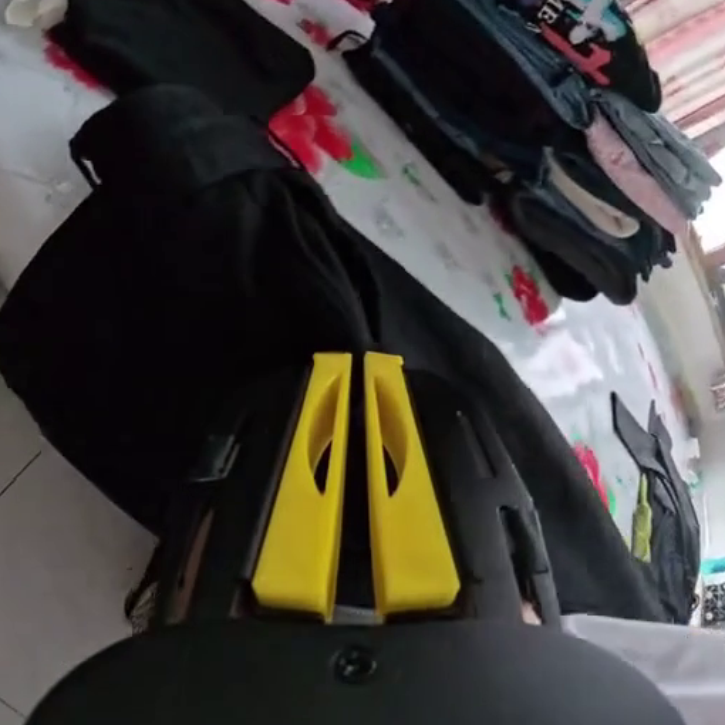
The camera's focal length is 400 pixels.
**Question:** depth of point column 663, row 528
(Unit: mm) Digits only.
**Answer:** 781

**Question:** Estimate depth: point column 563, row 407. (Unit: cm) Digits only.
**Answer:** 65.0

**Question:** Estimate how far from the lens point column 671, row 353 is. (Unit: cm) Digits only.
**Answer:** 198.8

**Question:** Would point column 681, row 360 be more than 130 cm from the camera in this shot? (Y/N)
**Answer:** Y

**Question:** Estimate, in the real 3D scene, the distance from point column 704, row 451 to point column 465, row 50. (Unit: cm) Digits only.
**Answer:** 282.1

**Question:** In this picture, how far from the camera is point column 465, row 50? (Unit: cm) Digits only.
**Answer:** 46.2

